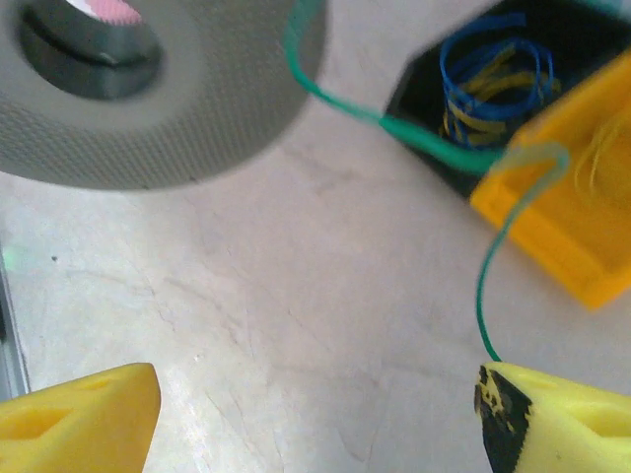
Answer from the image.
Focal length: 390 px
As far as I can tell, the surface at (118, 43) is 17.0 centimetres from the camera.
The actual distance between the surface at (73, 35) and the surface at (481, 187) is close to 28.5 centimetres.
Of the surface at (73, 35) and the surface at (481, 187), the one in front from the camera's view is the surface at (73, 35).
The surface at (438, 197) sits 36.4 centimetres from the camera.
The distance from the camera to the surface at (459, 377) is 29.2 centimetres.
The surface at (335, 131) appears at a camera distance of 43.0 centimetres.
